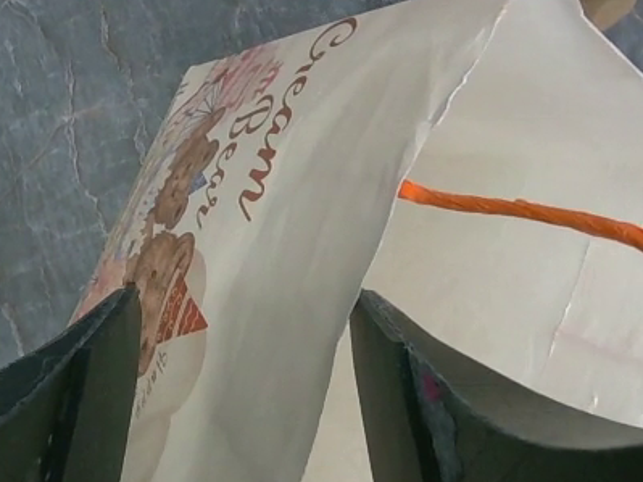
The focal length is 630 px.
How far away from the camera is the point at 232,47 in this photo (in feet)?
1.300

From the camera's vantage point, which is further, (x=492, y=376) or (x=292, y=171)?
(x=292, y=171)

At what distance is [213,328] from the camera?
15.6cm

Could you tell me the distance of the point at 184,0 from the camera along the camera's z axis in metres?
0.374

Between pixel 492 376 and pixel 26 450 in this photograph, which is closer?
pixel 26 450

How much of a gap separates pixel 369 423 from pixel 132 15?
30.6 centimetres

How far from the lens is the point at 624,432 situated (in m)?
0.075

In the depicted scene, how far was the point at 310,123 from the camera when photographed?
164mm

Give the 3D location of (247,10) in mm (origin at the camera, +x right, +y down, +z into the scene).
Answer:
(-48, -148, 397)

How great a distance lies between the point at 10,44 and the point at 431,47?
0.270m

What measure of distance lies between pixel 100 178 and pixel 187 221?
0.202 metres

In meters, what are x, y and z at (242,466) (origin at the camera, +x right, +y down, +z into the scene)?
(-0.017, 0.049, 0.138)

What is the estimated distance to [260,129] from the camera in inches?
7.12

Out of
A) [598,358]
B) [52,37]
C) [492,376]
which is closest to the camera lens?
[492,376]

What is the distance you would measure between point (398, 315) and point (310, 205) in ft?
0.118

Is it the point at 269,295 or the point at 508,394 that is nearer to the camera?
the point at 508,394

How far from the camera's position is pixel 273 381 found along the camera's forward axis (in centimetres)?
14.0

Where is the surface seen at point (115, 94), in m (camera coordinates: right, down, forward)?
(-0.122, -0.087, 0.360)

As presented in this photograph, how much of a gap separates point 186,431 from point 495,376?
82 millimetres

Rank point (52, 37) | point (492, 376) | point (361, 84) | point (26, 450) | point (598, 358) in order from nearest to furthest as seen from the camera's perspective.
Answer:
point (26, 450)
point (492, 376)
point (361, 84)
point (598, 358)
point (52, 37)

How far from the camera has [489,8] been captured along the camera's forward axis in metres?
0.147

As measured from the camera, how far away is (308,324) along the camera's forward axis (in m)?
0.139

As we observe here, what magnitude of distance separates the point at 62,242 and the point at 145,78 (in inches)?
4.34
